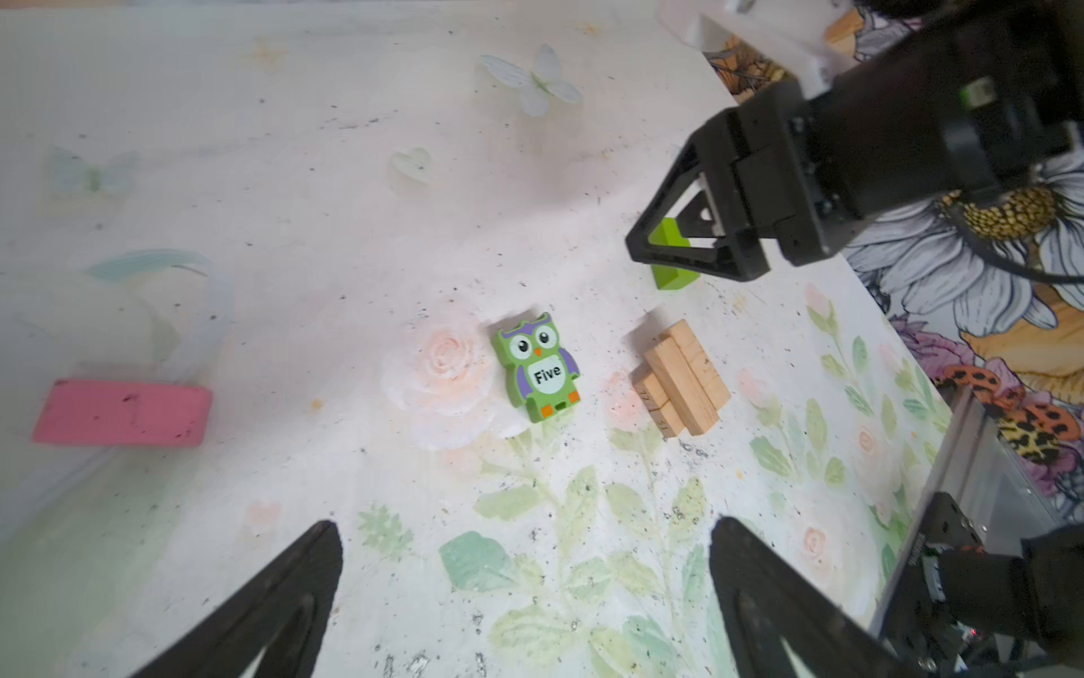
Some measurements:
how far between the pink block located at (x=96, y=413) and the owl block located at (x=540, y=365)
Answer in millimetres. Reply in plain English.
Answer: The vector from the pink block located at (x=96, y=413) to the owl block located at (x=540, y=365) has a length of 241 mm.
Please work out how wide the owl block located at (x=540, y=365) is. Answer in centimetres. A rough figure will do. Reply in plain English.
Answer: The owl block located at (x=540, y=365) is approximately 5 cm in width.
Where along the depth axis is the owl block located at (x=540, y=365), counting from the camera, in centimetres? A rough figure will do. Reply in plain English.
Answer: The owl block located at (x=540, y=365) has a depth from the camera of 28 cm.
